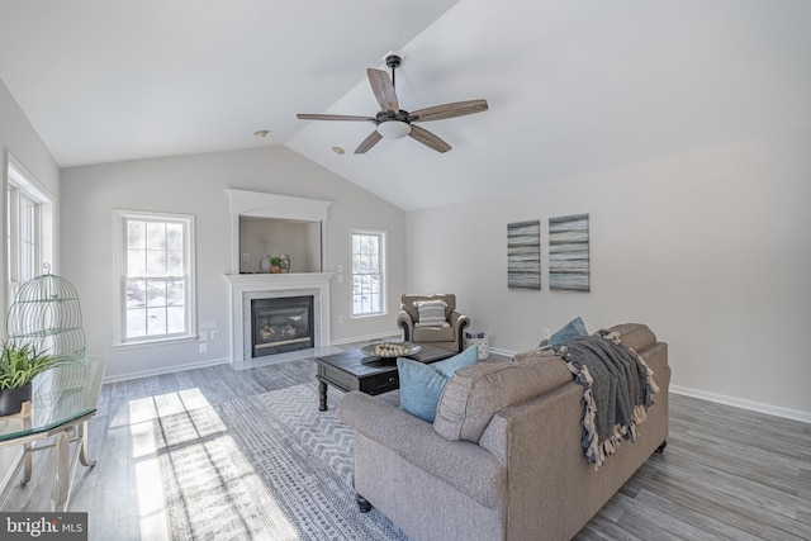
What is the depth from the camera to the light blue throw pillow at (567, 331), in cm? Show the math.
Edge pixels: (547, 343), (587, 329)
Physical size across the line of sight ~ 28.3 cm
Size in the image = sqrt((587 - 547)**2 + (343 - 329)**2) = 42 px
Focal length ~ 360 px
Distance = focal length * physical size / size in the image = 360 * 28.3 / 42 = 242.6 cm
